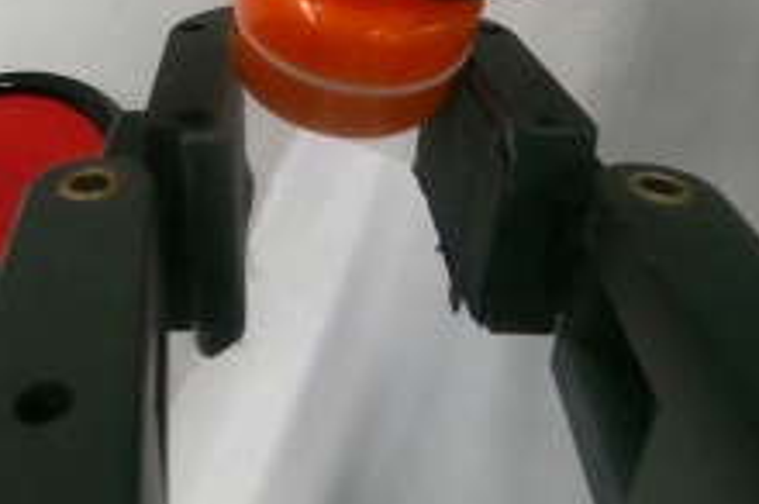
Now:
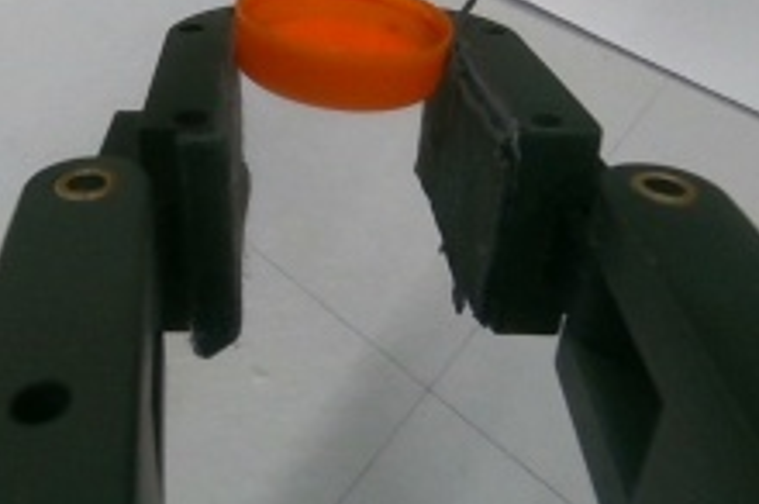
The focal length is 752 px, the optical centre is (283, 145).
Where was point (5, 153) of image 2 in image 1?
out of view
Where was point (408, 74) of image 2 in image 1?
moved
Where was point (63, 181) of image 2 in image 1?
on the gripper
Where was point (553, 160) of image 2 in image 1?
on the gripper
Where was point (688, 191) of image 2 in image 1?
on the gripper
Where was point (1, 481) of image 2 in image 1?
on the gripper
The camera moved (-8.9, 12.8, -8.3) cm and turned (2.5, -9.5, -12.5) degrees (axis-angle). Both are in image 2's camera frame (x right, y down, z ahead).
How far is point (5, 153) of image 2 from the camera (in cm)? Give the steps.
In image 1: out of view, so can't triangulate
Depth by eye: about 19.6 cm
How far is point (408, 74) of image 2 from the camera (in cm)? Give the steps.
In image 1: it moved, so can't triangulate
Depth by eye: about 8.2 cm
